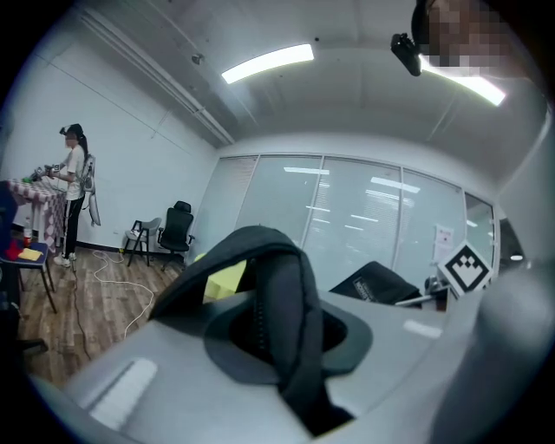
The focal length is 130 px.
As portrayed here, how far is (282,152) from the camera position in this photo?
2.041 metres

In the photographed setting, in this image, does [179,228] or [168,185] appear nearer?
[168,185]

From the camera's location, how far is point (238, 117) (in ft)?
7.841

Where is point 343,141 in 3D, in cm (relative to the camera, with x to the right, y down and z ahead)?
(97.9, -121.7, 169.3)

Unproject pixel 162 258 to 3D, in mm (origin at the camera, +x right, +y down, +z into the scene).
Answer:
(-2255, 722, 1980)

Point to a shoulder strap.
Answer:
(291, 329)

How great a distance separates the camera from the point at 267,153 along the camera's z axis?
2.143m

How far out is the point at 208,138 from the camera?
2.526 meters

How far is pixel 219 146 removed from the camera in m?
2.814

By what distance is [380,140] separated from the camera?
148.3 centimetres

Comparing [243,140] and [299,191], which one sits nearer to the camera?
[299,191]

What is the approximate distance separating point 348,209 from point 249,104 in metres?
2.887

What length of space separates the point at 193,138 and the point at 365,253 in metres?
3.649

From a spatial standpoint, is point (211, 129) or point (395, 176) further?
point (211, 129)

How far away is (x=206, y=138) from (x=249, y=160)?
1.371 meters

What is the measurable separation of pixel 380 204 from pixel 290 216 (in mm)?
1154

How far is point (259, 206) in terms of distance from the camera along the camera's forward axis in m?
1.960

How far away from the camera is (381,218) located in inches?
52.22
